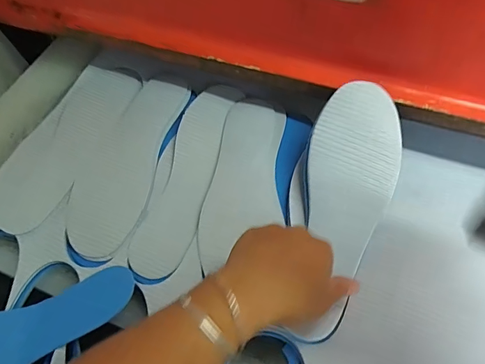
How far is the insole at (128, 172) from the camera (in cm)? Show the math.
Edges: (168, 81), (80, 257)
Actual span ≈ 25.0 cm
Span in pixels = √((168 − 80)² + (257 − 81)²) = 197 px
Focal length ≈ 390 px
Distance from the camera = focal length × actual span ÷ span in pixels = 390 × 25.0 ÷ 197 = 49.5 cm
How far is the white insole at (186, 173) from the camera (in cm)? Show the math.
Edges: (226, 87), (145, 281)
Actual span ≈ 25.9 cm
Span in pixels = √((226 − 145)² + (281 − 87)²) = 210 px
Distance from the camera = focal length × actual span ÷ span in pixels = 390 × 25.9 ÷ 210 = 48.1 cm
